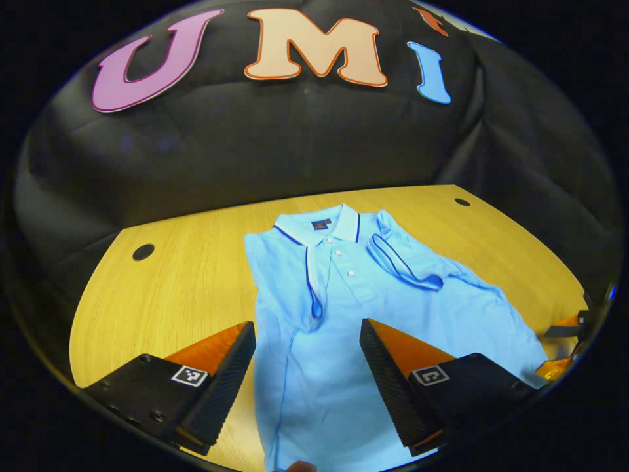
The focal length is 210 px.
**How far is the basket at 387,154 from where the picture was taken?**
I can't tell, because I don't see any basket.

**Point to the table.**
185,288

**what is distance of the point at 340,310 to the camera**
Maybe 23.2 cm.

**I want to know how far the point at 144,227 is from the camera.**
Its depth is about 40.1 cm.

